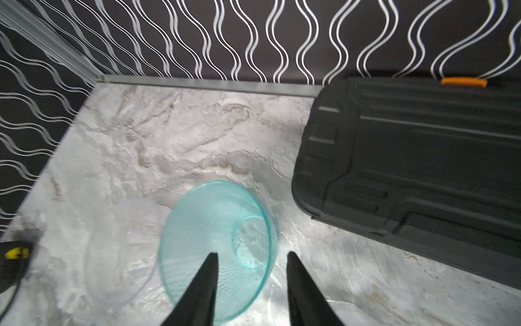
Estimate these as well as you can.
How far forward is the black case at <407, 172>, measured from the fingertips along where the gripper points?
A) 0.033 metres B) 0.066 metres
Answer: B)
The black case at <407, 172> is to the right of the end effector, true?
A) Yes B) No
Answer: A)
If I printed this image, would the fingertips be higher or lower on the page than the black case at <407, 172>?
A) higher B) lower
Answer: B)
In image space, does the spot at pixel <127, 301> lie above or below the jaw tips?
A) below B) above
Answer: A)
